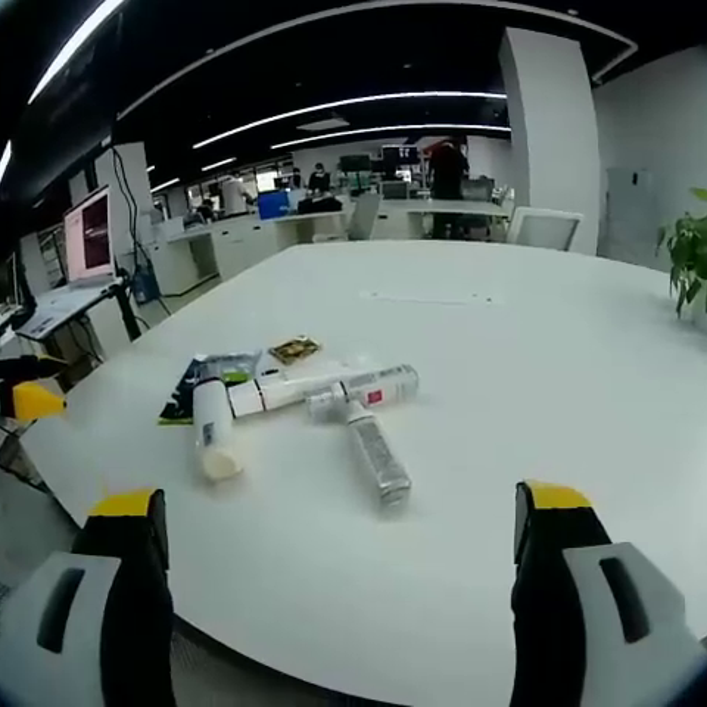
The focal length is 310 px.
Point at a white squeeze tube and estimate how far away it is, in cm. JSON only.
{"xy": [220, 463], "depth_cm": 25.1}
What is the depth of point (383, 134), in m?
5.34
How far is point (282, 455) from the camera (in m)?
0.29
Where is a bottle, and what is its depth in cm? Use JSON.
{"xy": [394, 383], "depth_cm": 32.5}
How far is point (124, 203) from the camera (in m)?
3.27
